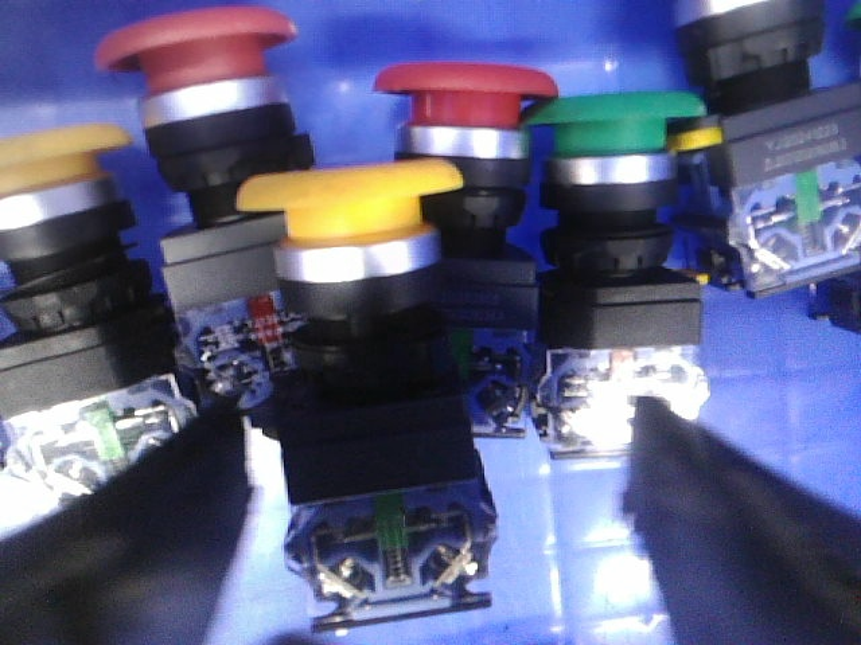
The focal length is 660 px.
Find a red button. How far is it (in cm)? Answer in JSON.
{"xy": [202, 46], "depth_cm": 11.8}
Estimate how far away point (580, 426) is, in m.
0.14
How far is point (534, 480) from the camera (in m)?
0.18
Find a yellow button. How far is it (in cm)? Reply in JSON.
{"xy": [359, 200], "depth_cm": 10.8}
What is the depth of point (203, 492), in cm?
9.7
